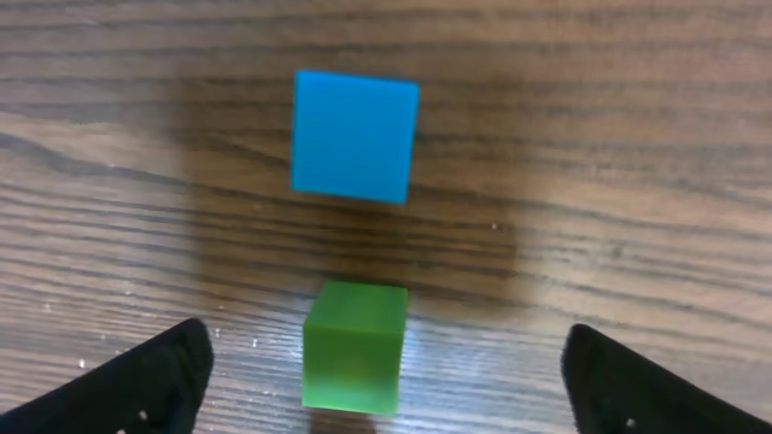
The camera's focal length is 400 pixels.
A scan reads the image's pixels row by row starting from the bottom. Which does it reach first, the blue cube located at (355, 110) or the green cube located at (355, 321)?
The green cube.

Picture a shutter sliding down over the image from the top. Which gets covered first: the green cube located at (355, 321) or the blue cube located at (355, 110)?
The blue cube.

